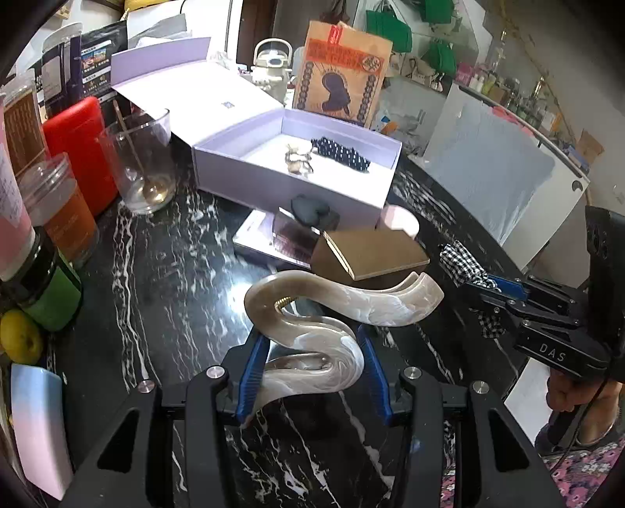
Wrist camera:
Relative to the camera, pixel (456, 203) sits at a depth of 363 mm.
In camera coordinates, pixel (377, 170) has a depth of 363 mm.
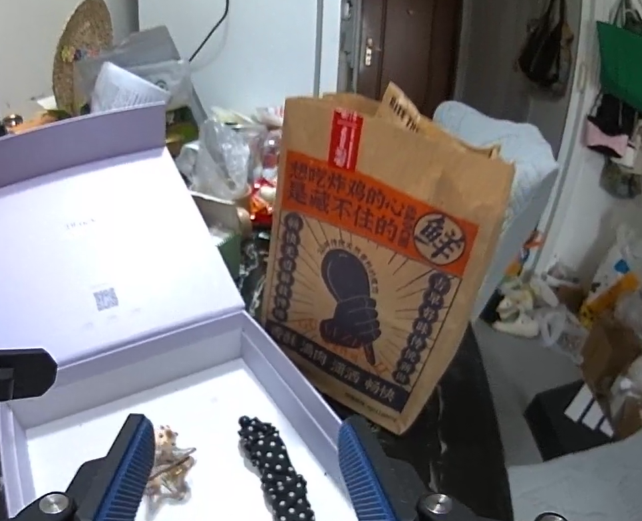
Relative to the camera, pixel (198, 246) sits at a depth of 362 mm.
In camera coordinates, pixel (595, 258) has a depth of 1733 mm.
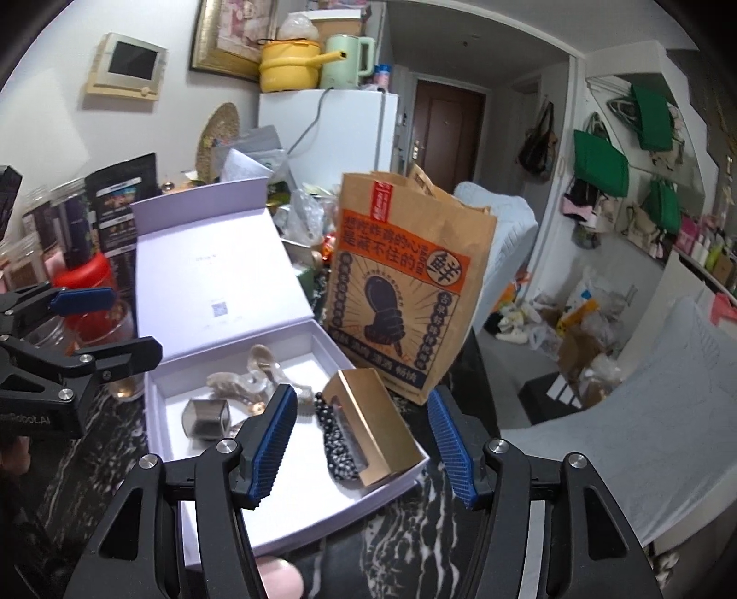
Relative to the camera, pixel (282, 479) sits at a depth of 231 mm.
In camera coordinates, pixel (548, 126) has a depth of 1379 mm.
